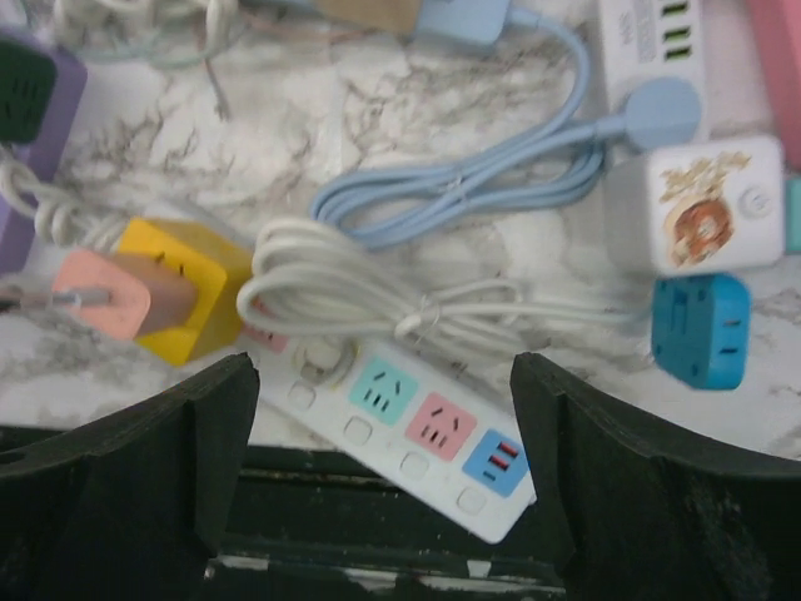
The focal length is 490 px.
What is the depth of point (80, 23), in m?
0.30
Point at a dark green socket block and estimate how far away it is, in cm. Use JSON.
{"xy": [26, 69], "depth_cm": 27.2}
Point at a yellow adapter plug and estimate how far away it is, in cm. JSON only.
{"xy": [188, 247], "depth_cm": 24.3}
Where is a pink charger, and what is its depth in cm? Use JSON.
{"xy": [782, 84], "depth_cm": 26.4}
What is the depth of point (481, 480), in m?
0.30
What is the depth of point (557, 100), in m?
0.29
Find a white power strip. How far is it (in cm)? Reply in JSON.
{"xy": [396, 413], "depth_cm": 30.4}
